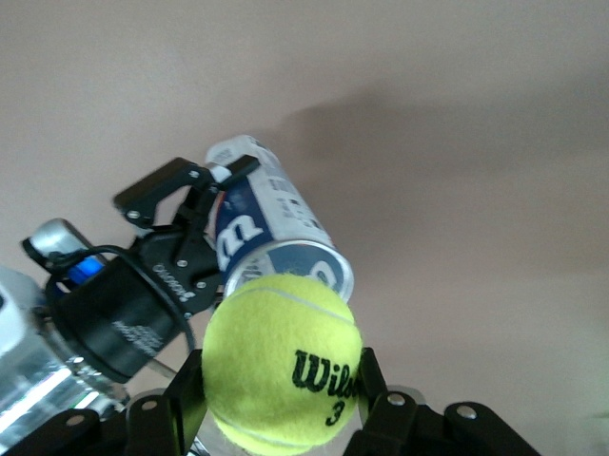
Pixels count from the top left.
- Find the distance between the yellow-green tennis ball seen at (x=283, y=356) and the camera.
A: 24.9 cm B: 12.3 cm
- B
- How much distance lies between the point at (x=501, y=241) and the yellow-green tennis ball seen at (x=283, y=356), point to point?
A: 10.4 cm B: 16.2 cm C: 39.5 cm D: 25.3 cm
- C
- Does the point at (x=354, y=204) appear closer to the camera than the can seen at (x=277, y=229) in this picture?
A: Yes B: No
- B
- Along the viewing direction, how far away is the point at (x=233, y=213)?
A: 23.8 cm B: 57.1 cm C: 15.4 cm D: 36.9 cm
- A
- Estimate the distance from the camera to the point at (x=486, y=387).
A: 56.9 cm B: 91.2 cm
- A
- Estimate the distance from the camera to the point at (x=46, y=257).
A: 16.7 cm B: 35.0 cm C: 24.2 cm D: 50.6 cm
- C
